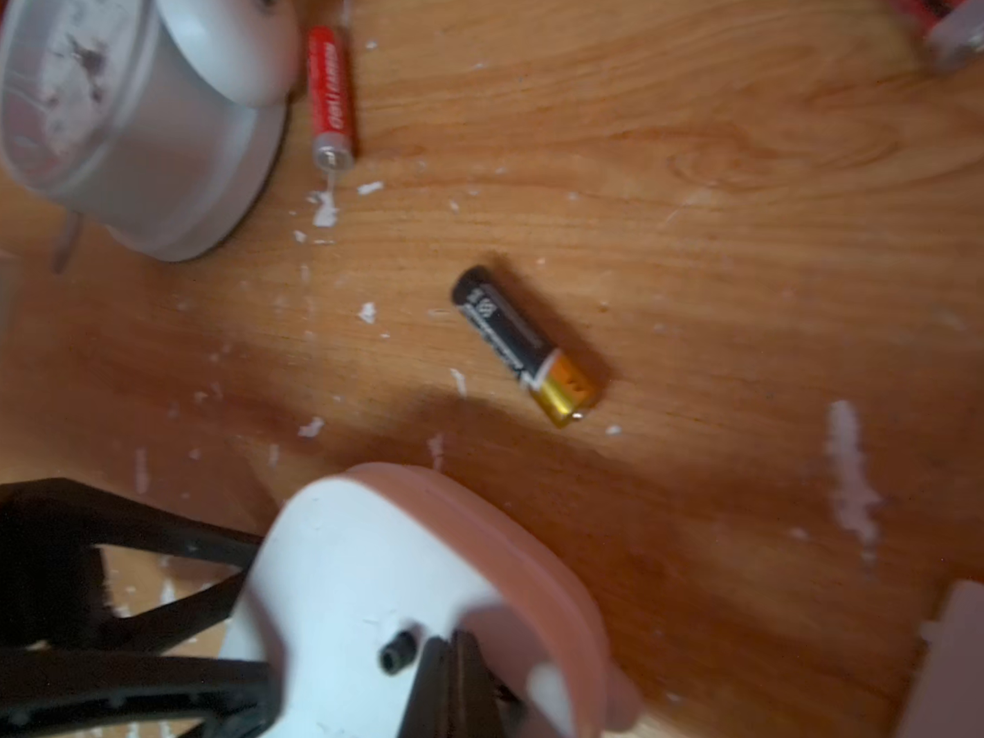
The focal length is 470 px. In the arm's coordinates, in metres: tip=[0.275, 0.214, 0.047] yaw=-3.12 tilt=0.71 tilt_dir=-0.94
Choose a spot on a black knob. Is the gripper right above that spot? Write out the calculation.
Black knob: pixel (398, 650)
Spot straight below the gripper: (519, 603)
Error right in the picture ≈ -0.012 m
Error up in the picture ≈ 0.001 m
Picture right, in the arm's axes = (cos(yaw), sin(yaw)) = (cos(-3.12), sin(-3.12)) = (-1.000, -0.022)
Picture up, in the arm's axes = (-sin(yaw), cos(yaw)) = (0.022, -1.000)
Move = error right × picture right + error up × picture up = -0.012 × (-1.000, -0.022) + 0.001 × (0.022, -1.000) = (0.012, -0.001) m
New position = tip + move = (0.275, 0.214) + (0.012, -0.001) = (0.287, 0.213) m
Length of the move = √(0.012² + (-0.001)²) = 0.012 m
Lined up (within 0.02 m)? 0.012 < 0.02, so yes
